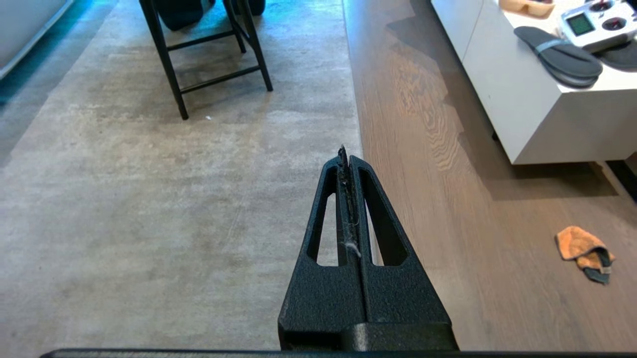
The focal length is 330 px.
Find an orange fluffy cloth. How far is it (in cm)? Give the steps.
Position in the image: (583, 247)
Edges: (578, 265), (598, 238)
Size in the image = sqrt((598 - 578)^2 + (265 - 238)^2) = 34 px
True size: about 9.9 cm
Distance = focal length * true size / size in the image = 330 * 9.9 / 34 = 96.1 cm
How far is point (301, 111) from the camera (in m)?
1.413
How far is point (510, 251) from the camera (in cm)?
100.5
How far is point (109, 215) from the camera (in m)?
1.127
